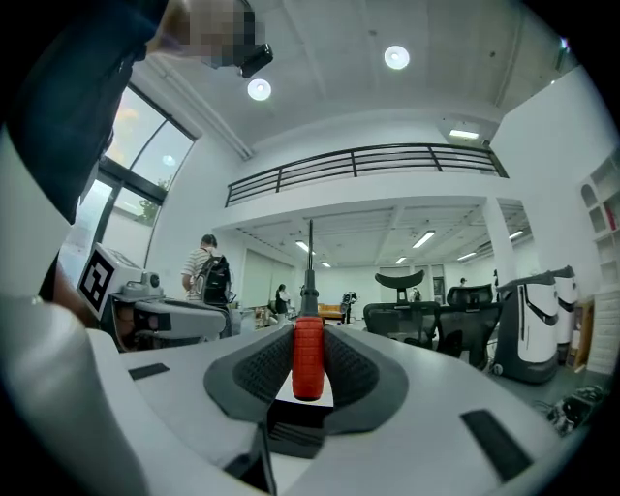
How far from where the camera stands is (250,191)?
303.0 cm

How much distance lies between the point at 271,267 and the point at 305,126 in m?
4.50

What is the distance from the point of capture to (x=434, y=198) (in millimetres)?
1696

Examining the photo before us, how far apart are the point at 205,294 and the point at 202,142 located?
345.4 centimetres

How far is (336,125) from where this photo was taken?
9.091ft

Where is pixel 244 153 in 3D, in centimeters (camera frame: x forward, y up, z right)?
(332.4, 266.1, -178.3)

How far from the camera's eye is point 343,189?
2118mm

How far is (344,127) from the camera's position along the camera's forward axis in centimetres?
269.8

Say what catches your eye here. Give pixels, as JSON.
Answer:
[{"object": "handle", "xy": [308, 357]}]

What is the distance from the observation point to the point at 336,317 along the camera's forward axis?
19.882 feet

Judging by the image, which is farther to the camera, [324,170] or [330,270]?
[330,270]

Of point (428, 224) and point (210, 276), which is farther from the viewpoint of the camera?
point (428, 224)

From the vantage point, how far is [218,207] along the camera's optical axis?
302.4 cm

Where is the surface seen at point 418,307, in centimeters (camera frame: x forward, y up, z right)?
(81.2, -37.3, 71.7)

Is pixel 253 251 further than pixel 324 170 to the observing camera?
Yes

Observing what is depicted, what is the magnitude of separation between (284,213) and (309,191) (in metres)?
0.57

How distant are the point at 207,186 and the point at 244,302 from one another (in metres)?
3.24

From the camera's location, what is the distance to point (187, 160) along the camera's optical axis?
7.200 ft
